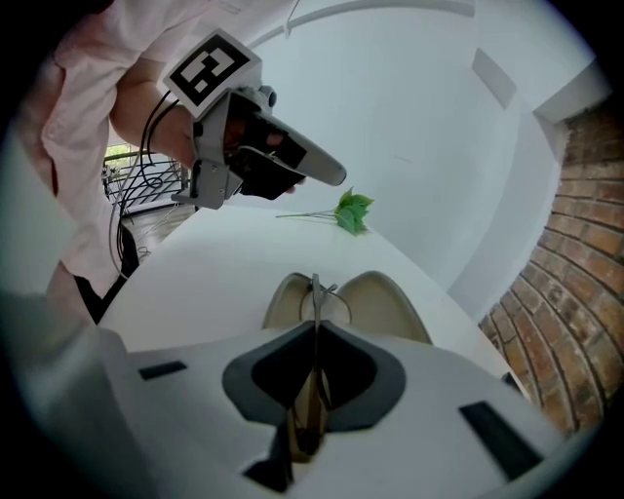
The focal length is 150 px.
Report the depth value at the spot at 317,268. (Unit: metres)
0.276 metres
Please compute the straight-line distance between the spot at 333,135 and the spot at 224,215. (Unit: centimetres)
64.5 centimetres
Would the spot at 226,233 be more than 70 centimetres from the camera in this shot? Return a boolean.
false
